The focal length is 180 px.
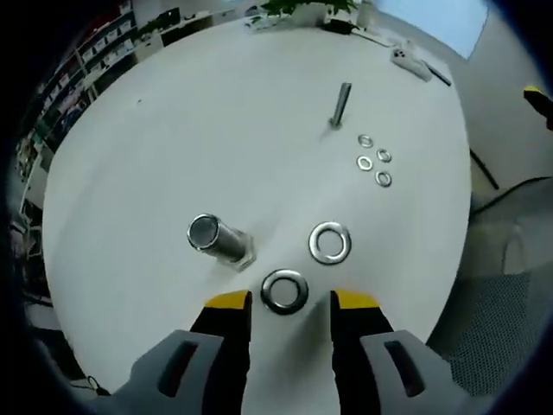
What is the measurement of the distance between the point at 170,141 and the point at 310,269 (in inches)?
8.56

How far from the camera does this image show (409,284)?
0.433 feet

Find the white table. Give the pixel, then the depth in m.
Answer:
[173,138], 0.184 m

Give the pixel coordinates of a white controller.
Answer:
(409,60)

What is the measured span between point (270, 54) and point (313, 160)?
1.039 ft

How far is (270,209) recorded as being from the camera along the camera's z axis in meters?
0.15

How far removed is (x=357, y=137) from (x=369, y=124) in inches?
1.40

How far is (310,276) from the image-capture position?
13.5 cm

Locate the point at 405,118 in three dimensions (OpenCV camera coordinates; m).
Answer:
(0.181, -0.144, 0.216)

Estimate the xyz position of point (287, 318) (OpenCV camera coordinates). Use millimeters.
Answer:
(-2, 82, 123)

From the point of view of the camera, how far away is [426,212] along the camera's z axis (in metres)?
0.16

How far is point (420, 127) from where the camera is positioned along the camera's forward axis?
0.21 metres

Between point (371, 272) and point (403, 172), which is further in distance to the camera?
point (403, 172)

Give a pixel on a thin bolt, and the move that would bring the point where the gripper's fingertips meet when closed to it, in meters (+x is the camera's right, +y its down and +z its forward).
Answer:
(341, 104), offset (0.057, -0.162, 0.038)

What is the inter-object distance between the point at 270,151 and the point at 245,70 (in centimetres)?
21.3

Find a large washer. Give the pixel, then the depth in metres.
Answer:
[284,290], 0.130 metres

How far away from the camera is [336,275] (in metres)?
0.14

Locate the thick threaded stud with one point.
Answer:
(216, 239)

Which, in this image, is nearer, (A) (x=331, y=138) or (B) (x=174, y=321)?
(B) (x=174, y=321)

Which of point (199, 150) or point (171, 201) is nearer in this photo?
point (171, 201)

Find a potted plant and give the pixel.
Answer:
(299, 9)

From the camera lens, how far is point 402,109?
0.23m

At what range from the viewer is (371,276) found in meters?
0.14
